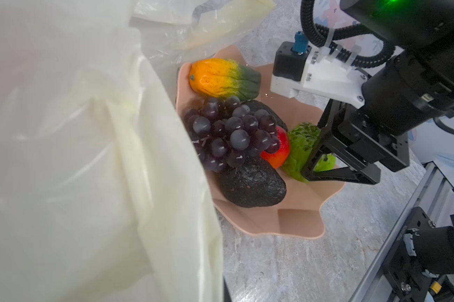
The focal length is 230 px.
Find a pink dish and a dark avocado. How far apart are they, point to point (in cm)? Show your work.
Pink dish: at (293, 217), depth ≈ 27.8 cm
Dark avocado: at (251, 184), depth ≈ 25.1 cm
Difference across the image ≈ 7.0 cm
Depth difference = 27.8 - 25.1 = 2.7 cm
Total distance = sqrt(difference across the image^2 + depth difference^2) = sqrt(7.0^2 + 2.7^2) = 7.5 cm
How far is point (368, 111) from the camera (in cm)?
21.6
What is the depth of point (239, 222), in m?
0.224
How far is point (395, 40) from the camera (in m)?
0.165
